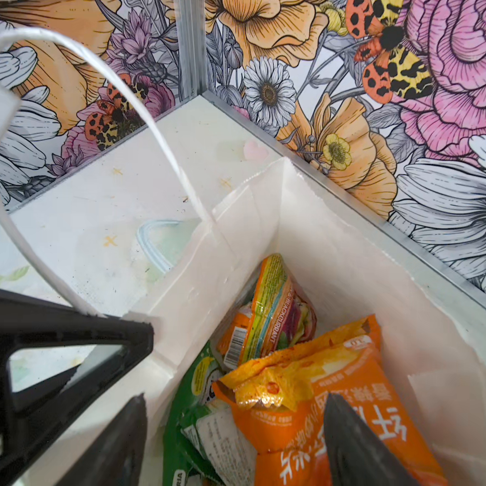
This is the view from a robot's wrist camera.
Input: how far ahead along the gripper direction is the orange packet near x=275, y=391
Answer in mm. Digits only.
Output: 67
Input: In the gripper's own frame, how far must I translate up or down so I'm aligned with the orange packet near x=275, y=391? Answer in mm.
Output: down by 76
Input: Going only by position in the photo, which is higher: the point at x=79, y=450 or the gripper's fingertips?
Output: the gripper's fingertips
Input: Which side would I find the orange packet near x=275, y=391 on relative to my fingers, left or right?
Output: right
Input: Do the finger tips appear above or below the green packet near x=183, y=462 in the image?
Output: above
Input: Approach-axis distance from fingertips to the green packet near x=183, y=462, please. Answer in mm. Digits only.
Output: 63
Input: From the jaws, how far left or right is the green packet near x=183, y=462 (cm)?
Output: left by 3.8
